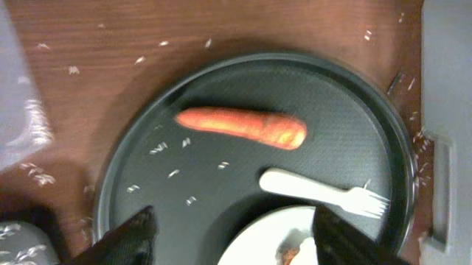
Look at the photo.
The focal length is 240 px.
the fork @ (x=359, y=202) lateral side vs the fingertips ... right
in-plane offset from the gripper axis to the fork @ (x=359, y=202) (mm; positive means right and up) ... [154, -137]
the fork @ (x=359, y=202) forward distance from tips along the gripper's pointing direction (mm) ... 160
